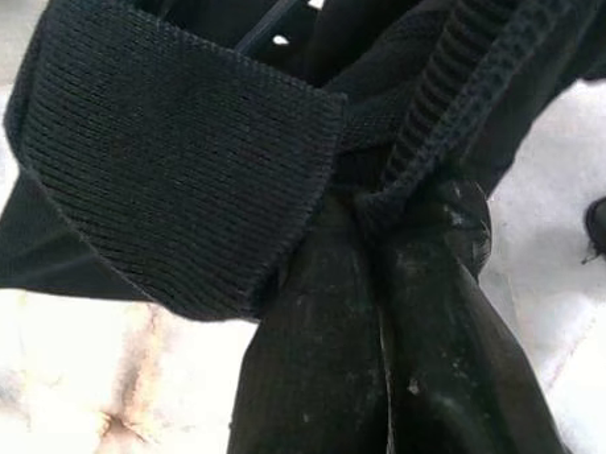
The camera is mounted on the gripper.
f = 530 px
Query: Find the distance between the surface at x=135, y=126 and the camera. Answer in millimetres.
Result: 85 mm.
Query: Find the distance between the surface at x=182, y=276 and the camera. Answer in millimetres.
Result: 91 mm.
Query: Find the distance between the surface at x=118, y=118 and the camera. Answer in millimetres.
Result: 85 mm.
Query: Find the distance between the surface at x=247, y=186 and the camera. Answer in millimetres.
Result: 84 mm.
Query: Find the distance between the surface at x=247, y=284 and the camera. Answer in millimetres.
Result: 90 mm.
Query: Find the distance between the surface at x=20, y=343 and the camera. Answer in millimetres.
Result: 763 mm.
